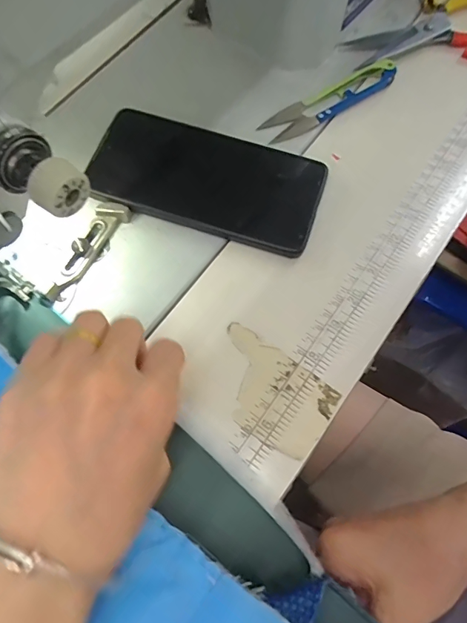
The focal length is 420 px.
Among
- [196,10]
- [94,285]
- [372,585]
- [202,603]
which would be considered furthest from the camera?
[196,10]

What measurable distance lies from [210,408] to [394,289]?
14.4 centimetres

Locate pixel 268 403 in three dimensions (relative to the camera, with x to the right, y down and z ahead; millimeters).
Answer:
(21, 56, 252)

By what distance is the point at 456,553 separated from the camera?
22.3 cm

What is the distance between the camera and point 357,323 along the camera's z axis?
0.879 ft

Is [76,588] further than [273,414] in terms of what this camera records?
No

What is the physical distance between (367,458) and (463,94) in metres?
0.33

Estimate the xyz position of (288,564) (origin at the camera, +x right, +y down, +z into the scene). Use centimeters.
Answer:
(3.0, 13.7, 22.6)

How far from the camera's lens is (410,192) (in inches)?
11.81

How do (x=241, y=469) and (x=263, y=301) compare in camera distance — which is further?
(x=263, y=301)

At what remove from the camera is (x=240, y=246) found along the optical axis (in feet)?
0.94

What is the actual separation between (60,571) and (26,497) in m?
0.03

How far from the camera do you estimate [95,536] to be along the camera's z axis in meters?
0.15

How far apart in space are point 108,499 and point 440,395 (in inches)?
27.46

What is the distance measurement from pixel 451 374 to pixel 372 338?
0.52m

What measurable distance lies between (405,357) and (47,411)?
67.5cm

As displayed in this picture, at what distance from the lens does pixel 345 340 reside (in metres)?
0.26

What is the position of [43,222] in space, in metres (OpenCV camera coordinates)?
(-0.133, -0.062, 0.290)

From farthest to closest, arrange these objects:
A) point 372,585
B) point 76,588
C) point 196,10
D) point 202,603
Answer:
point 196,10, point 372,585, point 202,603, point 76,588

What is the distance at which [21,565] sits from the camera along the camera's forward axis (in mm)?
135

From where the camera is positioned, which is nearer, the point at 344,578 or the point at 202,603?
the point at 202,603

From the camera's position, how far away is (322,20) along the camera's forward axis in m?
0.30

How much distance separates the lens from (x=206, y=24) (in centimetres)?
35.2
